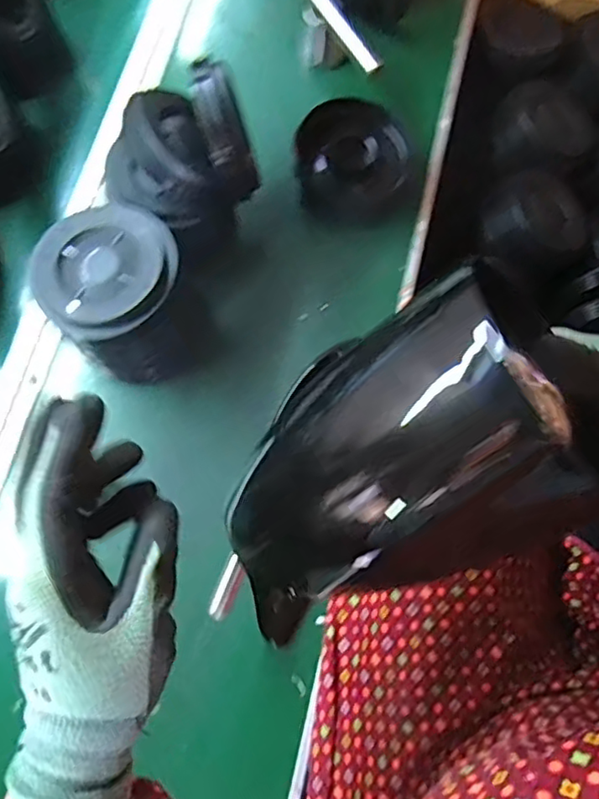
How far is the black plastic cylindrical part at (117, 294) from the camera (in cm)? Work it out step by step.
Edge pixels: (79, 211), (157, 382)
Physical span ≈ 17.3 cm
Apparent span = √((157 − 79)² + (382 − 211)²) = 188 px
Focal length ≈ 610 px
Depth = focal length × physical span / apparent span = 610 × 17.3 / 188 = 56.1 cm
